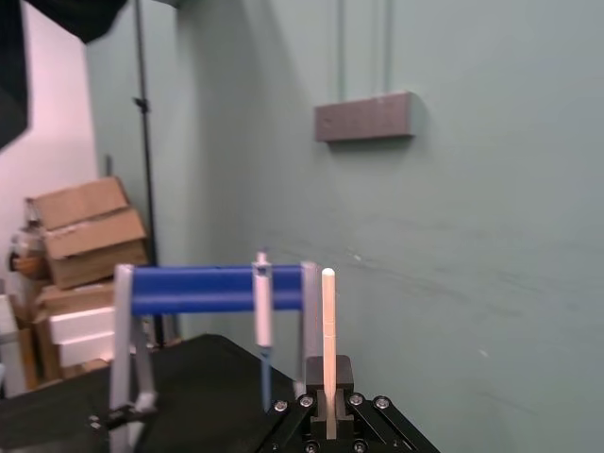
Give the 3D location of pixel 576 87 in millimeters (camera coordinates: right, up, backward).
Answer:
(428, 230, -583)

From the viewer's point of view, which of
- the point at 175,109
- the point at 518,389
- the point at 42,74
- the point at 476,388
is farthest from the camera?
the point at 42,74

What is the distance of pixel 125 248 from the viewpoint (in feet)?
5.832

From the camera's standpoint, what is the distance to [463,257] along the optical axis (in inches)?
29.20

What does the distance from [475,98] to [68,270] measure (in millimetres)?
1736

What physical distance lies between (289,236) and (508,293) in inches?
24.13

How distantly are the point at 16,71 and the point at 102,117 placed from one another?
4.070 ft

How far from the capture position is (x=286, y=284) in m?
0.577

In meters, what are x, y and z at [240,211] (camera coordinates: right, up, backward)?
(-0.227, 0.071, -1.290)

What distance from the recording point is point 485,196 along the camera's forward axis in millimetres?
699

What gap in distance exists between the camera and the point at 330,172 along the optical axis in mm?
969

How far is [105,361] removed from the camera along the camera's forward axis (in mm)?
1632

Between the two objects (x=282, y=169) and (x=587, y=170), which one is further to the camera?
(x=282, y=169)

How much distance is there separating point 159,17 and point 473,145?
57.09 inches

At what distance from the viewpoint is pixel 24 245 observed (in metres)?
1.768

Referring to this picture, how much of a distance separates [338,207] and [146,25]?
1.346m

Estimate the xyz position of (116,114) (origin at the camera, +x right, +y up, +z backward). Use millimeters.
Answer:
(-1055, 658, -2058)

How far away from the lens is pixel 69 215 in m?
1.645

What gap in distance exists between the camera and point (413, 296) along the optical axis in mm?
836

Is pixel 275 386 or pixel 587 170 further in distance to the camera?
pixel 275 386

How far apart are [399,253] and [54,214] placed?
1.526 metres

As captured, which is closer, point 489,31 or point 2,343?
point 489,31

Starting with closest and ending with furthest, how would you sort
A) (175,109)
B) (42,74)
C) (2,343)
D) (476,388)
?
1. (476,388)
2. (2,343)
3. (175,109)
4. (42,74)
